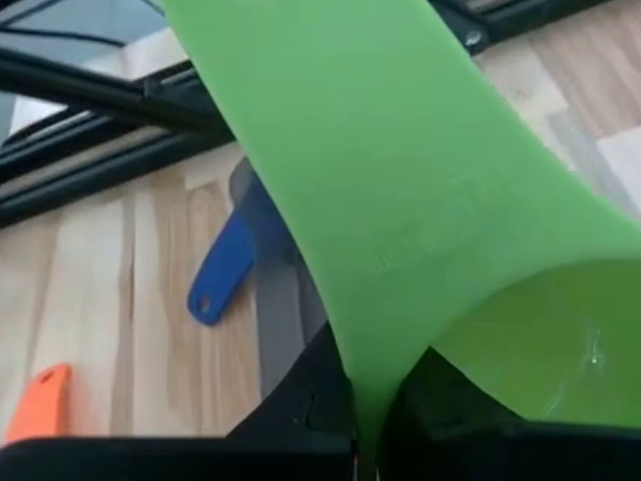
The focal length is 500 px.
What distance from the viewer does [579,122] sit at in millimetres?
306

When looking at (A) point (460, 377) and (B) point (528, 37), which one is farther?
(B) point (528, 37)

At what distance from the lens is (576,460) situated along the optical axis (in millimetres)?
35

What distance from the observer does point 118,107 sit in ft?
1.114

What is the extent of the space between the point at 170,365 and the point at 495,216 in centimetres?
27.5

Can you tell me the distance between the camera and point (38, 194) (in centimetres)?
40.5

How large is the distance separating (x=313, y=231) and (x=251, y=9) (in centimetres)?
3.3

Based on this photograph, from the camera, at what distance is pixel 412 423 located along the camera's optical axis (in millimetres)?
64

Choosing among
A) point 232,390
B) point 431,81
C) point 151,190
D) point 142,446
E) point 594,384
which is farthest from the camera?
point 151,190

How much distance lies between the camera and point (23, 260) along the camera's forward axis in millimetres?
392

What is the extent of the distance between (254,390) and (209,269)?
0.265ft

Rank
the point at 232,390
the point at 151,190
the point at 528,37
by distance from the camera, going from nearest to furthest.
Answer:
the point at 232,390 < the point at 528,37 < the point at 151,190

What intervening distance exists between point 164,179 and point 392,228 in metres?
0.347

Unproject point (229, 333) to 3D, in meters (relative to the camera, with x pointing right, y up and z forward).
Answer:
(-0.057, -0.058, 0.305)

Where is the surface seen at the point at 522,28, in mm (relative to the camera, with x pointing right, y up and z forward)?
(141, 148, 352)

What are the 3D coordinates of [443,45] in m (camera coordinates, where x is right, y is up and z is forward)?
(0.017, 0.027, 0.070)

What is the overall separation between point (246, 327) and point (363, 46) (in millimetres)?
252

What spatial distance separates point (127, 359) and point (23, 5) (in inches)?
21.58

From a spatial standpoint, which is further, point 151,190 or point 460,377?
point 151,190

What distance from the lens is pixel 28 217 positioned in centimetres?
41.4

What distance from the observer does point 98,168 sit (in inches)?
15.70

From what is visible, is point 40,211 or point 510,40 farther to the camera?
point 40,211

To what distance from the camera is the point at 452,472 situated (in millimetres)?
52
